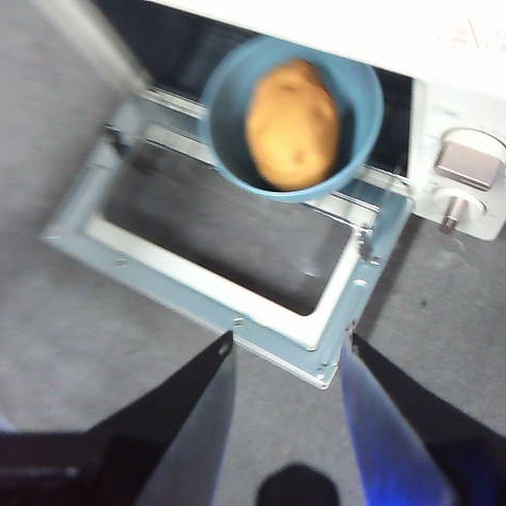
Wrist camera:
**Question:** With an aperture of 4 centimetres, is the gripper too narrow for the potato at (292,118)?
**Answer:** Yes.

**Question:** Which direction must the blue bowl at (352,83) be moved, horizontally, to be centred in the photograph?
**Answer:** Left.

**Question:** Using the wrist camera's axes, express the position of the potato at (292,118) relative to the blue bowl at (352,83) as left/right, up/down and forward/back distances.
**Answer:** 4.0 centimetres left / 2.5 centimetres down / 0.8 centimetres back.

